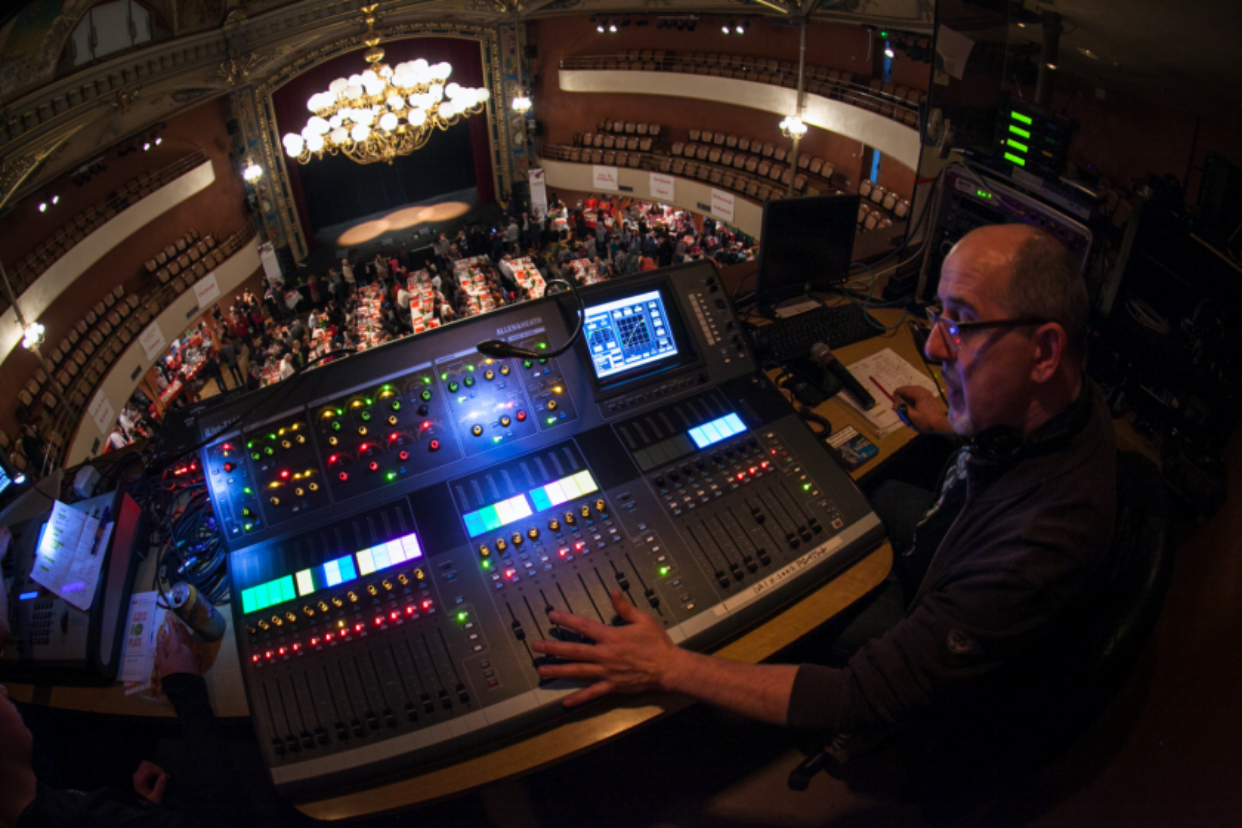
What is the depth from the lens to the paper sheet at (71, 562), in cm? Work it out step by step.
Edges: (108, 507), (81, 609)
Physical span across the line of sight ~ 28.7 cm
Apparent span = sqrt((108 - 81)**2 + (609 - 507)**2) = 106 px
Focal length ~ 630 px
Distance from the camera = focal length * physical span / apparent span = 630 * 28.7 / 106 = 170.6 cm
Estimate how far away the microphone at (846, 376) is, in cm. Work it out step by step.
Edges: (812, 344), (874, 406)
Physical span across the line of sight ~ 32.6 cm
Apparent span = sqrt((874 - 812)**2 + (406 - 344)**2) = 88 px
Distance from the camera = focal length * physical span / apparent span = 630 * 32.6 / 88 = 233.4 cm
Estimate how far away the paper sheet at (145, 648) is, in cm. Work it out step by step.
Edges: (150, 591), (135, 693)
Physical span across the line of sight ~ 27.7 cm
Apparent span = sqrt((150 - 135)**2 + (693 - 591)**2) = 103 px
Distance from the camera = focal length * physical span / apparent span = 630 * 27.7 / 103 = 169.4 cm
